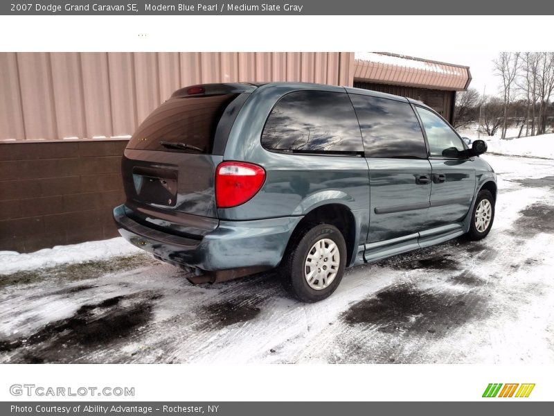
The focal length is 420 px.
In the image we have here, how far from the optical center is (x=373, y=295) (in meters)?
3.82

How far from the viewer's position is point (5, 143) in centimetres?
470

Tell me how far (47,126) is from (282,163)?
3.42 metres

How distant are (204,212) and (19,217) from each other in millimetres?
3104

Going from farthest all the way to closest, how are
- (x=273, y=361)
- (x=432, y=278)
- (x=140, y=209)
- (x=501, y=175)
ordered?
(x=501, y=175), (x=432, y=278), (x=140, y=209), (x=273, y=361)

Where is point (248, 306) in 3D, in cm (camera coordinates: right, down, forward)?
(-24, 85, 359)

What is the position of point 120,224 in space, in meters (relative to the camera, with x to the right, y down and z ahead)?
(-1.39, 0.15, 3.70)

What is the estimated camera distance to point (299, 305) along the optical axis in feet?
11.9

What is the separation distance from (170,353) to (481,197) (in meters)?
4.45

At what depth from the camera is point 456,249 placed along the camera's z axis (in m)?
5.31

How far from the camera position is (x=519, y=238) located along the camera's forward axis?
5906 millimetres

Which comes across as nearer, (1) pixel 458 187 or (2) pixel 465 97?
(1) pixel 458 187

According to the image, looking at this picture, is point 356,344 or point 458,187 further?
point 458,187

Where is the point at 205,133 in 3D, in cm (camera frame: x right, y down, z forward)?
(-53, -55, 308)

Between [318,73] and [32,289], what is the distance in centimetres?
587

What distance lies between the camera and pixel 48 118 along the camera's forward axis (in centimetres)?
498

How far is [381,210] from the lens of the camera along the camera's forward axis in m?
3.91

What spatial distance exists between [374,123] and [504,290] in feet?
6.53

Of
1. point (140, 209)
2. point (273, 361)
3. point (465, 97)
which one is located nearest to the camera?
point (273, 361)

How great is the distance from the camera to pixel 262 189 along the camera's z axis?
9.89 feet

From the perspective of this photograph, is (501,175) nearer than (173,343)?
No

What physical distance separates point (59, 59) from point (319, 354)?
452 cm

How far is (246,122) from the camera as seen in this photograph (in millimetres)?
3014
